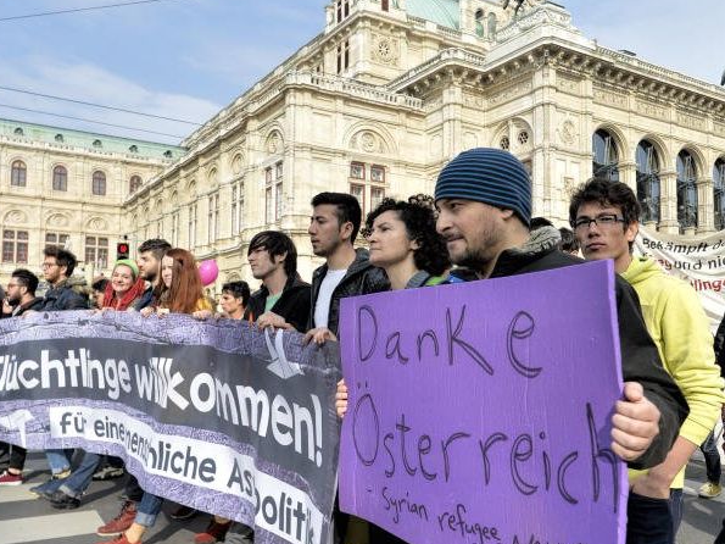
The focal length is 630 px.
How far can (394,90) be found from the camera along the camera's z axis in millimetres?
32800

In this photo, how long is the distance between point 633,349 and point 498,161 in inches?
26.8

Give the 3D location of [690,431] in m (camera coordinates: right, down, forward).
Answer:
(1.18, 0.58, 2.30)

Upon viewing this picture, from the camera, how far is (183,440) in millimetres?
3803

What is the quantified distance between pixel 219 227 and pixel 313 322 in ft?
110

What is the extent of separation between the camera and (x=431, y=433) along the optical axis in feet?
6.37

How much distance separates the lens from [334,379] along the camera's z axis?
2.66m

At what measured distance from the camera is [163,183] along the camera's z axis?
48.7 m

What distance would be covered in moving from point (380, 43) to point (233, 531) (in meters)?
34.3

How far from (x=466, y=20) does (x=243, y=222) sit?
20.0m

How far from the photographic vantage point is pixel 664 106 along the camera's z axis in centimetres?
3256

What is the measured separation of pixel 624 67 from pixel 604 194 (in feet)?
99.7

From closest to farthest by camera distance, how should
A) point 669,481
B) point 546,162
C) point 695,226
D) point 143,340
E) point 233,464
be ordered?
point 669,481 < point 233,464 < point 143,340 < point 546,162 < point 695,226

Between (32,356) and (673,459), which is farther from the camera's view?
(32,356)

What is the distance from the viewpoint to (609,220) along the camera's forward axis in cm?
271

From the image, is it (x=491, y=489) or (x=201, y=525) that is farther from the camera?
(x=201, y=525)

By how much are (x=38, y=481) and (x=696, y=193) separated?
35876 mm

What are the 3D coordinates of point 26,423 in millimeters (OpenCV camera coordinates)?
(-2839, 1281, 5187)

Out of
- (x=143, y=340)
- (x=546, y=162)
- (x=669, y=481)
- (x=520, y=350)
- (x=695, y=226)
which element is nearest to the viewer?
(x=520, y=350)

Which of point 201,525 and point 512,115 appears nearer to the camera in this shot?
point 201,525

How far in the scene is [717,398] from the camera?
2.37 meters

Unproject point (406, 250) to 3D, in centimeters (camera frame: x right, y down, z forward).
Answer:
(22, -11, 319)

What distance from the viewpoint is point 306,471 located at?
2.81 meters
